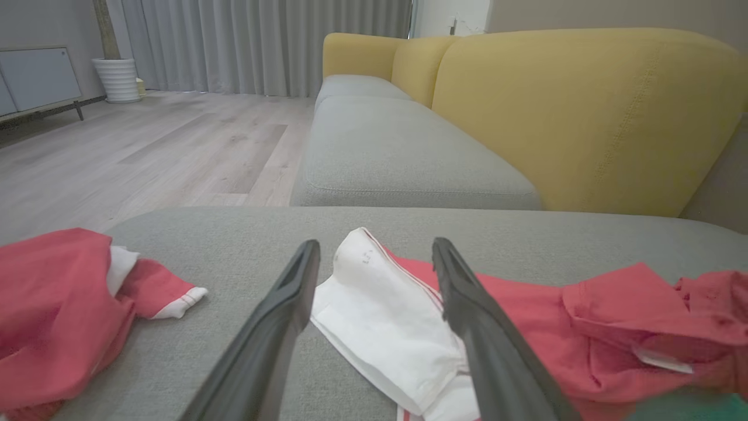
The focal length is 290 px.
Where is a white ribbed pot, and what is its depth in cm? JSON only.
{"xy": [120, 78], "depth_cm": 246.6}
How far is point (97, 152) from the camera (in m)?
1.489
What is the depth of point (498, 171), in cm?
67.3
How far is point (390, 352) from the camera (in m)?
0.199
